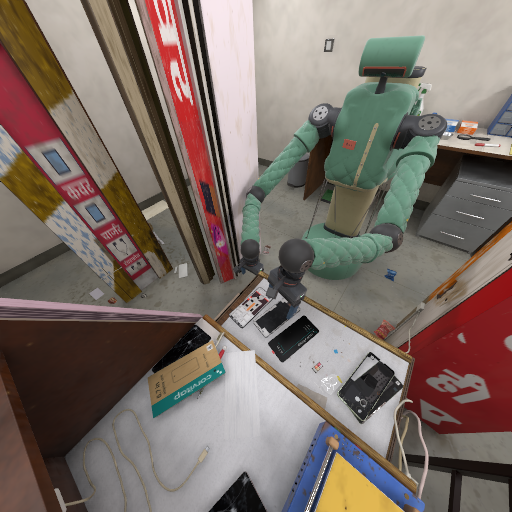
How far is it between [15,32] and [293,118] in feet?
7.806

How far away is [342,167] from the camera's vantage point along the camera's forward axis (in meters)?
1.106

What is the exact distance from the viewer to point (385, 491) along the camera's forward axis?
13.66 inches

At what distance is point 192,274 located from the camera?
5.751ft

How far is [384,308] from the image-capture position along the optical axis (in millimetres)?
1461

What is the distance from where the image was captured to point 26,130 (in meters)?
0.844

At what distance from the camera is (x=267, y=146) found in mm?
2936

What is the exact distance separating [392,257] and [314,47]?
2152 mm

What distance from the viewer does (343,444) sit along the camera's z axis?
389mm

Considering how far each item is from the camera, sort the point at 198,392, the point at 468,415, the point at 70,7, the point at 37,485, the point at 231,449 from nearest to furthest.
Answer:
the point at 37,485
the point at 231,449
the point at 198,392
the point at 468,415
the point at 70,7

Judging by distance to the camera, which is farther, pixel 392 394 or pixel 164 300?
pixel 164 300

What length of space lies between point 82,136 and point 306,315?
1.303 meters

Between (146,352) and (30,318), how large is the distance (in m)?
0.281

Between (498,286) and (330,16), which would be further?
(330,16)

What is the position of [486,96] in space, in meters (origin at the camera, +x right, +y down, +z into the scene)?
(1.750, -1.211, 1.525)

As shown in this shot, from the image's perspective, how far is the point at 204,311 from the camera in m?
1.508

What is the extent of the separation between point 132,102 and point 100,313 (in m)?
0.828

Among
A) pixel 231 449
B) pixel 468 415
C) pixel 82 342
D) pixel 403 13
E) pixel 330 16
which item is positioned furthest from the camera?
pixel 330 16

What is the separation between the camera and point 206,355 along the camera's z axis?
56.4cm

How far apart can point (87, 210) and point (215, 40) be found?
1042 millimetres

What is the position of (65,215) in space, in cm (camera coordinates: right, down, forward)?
(-99.5, -21.2, 104.9)

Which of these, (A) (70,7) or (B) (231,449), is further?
(A) (70,7)

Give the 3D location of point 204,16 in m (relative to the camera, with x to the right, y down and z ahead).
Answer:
(-0.178, -0.828, 0.694)
